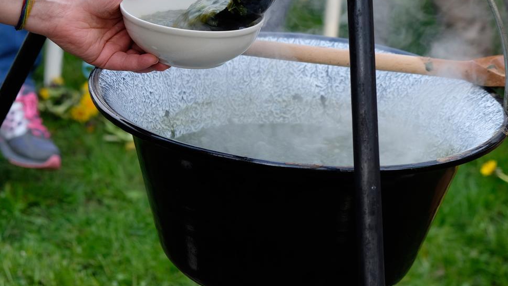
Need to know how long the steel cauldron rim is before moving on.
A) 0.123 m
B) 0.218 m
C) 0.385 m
C
